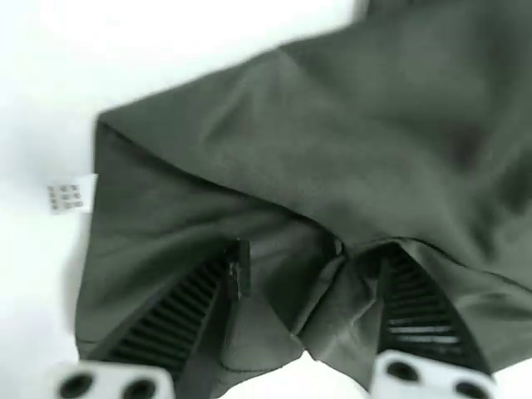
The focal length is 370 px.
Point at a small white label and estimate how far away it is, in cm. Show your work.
Location: (69, 194)
Edge pixels: (48, 195), (94, 193)
Size in the image = sqrt((94 - 48)^2 + (195 - 193)^2) = 46 px
True size ≈ 1.7 cm
Distance = focal length * true size / size in the image = 370 * 1.7 / 46 = 13.7 cm
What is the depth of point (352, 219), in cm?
12.9
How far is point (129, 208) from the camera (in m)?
0.136
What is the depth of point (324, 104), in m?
0.121
